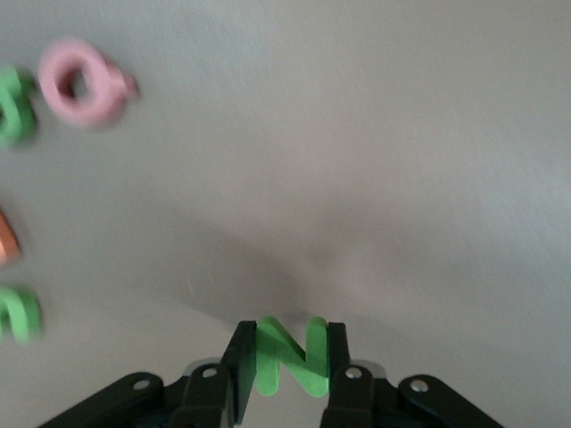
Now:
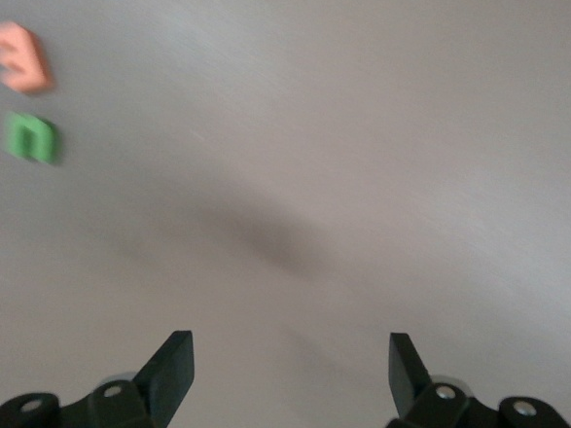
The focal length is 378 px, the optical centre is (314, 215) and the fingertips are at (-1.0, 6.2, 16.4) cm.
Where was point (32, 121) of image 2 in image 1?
[7, 296]
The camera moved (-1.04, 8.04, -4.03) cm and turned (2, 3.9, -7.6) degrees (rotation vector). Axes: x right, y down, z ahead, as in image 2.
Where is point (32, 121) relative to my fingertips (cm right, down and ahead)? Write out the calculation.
Match in image 1: (7, 296)
Lens distortion: small
Without the rotation = (7, 296) rotated by (-2, -3.9, 7.6) degrees = (-50, 269)
Disparity in y = 269 - 121 = 148 px
Pixels from centre = 269 - 215 = 54 px
Depth = (focal length * move down - pixels from centre * move ahead) / disparity = (378 * 8.04 - 54 * (-4.03)) / 148 = (3039.12 - (-217.62)) / 148 = 3256.74 / 148 = 22.0 cm
Right of the camera: about -16.6 cm
Down from the camera: about -5.5 cm
From the fingertips = (right, down, depth) - fingertips = (-16.6, -5.5, 22.0) - (-1.0, 6.2, 16.4) = (-15.6, -11.7, 5.6) cm
Is that point where the fingertips would close? no
